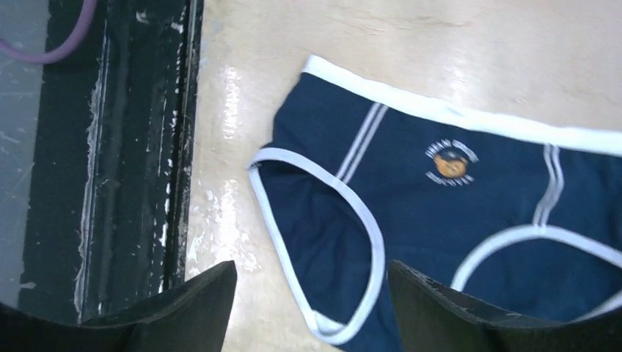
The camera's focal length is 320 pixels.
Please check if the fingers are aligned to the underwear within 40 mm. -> No
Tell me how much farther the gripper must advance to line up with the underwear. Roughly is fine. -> 96 mm
